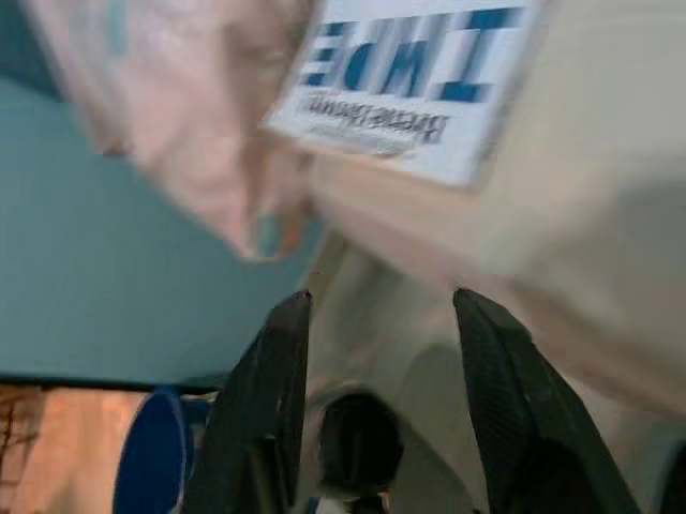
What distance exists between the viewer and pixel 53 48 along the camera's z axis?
0.350m

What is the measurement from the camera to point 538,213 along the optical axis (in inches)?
5.75

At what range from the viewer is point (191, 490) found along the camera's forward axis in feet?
0.204

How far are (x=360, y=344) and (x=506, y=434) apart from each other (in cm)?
78.0

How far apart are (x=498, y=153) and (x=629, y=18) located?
0.053m

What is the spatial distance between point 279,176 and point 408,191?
0.129m

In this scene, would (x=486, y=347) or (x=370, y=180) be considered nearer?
(x=486, y=347)

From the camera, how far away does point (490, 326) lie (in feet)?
0.293

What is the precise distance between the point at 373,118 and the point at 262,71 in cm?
10.9

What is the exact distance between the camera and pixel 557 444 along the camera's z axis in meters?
0.066

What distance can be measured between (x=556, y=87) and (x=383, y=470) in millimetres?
348

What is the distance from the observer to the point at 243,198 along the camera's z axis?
0.295m

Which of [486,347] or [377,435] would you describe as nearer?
[486,347]

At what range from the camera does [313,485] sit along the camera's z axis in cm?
35.7

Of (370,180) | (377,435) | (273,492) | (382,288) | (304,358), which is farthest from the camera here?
(382,288)

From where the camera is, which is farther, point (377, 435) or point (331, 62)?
point (377, 435)

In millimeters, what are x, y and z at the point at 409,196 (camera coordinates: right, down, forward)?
(30, -25, 195)

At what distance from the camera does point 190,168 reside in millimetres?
283

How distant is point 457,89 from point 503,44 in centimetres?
2.2

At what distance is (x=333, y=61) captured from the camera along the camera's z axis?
23.7cm

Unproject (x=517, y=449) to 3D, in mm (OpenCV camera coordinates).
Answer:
(28, 32, 71)

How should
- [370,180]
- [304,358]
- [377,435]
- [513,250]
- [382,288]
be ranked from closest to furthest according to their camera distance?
1. [304,358]
2. [513,250]
3. [370,180]
4. [377,435]
5. [382,288]

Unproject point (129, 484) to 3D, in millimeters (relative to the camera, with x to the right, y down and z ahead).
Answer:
(-407, 443, 822)
